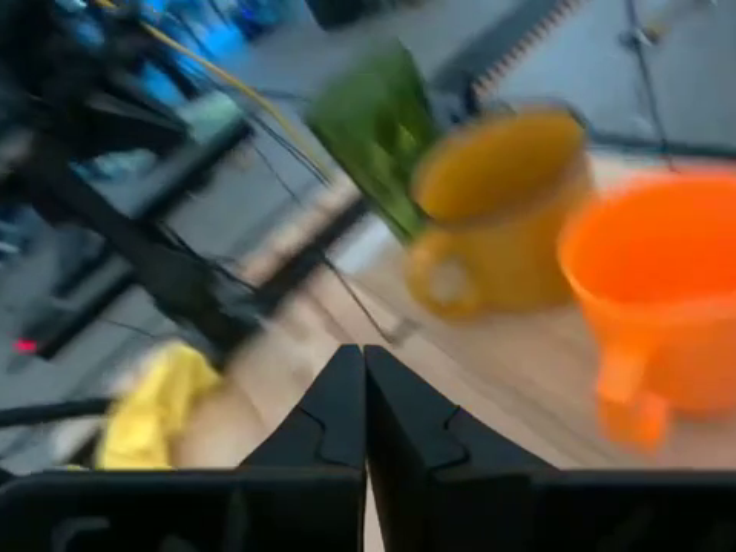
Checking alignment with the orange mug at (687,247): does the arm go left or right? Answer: Right.
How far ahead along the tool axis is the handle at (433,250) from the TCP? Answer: Roughly 20.2 centimetres.
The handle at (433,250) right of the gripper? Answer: Yes.
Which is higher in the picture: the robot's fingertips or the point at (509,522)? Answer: The robot's fingertips.
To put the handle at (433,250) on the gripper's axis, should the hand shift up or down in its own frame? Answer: Down.
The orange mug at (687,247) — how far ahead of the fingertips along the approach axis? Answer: Roughly 13.2 centimetres.
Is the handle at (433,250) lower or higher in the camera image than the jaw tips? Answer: Higher.
